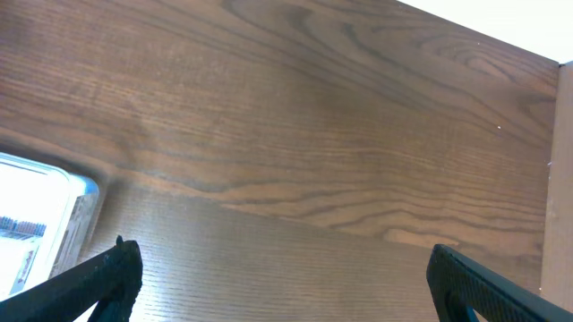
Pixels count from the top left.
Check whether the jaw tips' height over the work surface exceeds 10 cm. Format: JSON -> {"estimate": true}
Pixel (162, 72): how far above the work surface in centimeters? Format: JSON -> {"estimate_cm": 0.0}
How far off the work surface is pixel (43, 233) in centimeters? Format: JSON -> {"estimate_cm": 3.0}
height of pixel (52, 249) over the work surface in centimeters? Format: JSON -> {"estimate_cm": 4.7}
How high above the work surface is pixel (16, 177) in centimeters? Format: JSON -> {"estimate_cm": 3.0}
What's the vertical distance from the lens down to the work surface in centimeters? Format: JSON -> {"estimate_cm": 36.5}
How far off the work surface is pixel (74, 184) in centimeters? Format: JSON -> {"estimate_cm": 3.8}
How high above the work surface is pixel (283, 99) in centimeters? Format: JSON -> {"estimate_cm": 0.0}
